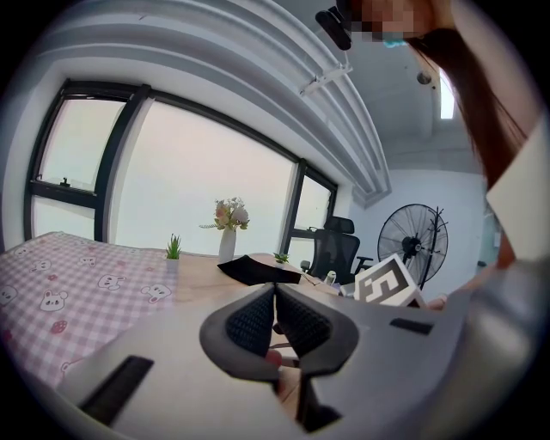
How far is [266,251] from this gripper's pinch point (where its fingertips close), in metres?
1.362

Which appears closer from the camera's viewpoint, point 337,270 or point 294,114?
point 294,114

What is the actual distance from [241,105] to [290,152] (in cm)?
74.1

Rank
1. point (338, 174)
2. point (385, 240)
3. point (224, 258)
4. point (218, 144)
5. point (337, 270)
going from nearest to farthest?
point (224, 258), point (218, 144), point (385, 240), point (337, 270), point (338, 174)

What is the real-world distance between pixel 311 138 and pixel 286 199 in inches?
28.25

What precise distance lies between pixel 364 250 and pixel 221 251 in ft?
9.286

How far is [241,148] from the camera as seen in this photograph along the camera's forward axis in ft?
3.613

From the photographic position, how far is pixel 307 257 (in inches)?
73.11

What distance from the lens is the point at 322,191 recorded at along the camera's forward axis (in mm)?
1905

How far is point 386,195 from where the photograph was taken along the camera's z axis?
85.99 inches

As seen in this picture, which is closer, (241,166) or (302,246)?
(241,166)

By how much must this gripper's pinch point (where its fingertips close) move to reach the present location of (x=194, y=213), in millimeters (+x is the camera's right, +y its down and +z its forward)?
(-657, -105, 835)

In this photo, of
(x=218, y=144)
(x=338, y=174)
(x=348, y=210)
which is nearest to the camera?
(x=218, y=144)

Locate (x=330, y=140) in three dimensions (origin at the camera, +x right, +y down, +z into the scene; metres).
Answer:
(0.633, -0.920, 1.299)

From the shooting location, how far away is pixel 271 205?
4.585ft

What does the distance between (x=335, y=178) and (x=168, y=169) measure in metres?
2.008

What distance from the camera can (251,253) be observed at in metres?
1.316

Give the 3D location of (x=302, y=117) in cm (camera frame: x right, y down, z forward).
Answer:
(25.2, -98.2, 103.7)

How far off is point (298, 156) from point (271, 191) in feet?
1.823

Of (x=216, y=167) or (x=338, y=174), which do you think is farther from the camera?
(x=338, y=174)

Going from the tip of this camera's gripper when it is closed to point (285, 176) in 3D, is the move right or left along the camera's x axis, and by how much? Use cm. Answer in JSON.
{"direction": "right", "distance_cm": 11.0}

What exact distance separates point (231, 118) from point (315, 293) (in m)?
1.327

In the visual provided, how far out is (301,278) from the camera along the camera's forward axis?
647 millimetres

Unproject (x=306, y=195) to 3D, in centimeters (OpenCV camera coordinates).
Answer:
(40.7, -32.5, 167.7)

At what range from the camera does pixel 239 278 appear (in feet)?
1.624

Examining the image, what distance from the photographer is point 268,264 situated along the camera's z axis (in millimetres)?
736

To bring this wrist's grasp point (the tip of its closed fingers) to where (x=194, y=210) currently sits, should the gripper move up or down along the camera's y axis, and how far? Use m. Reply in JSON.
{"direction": "up", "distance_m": 0.126}
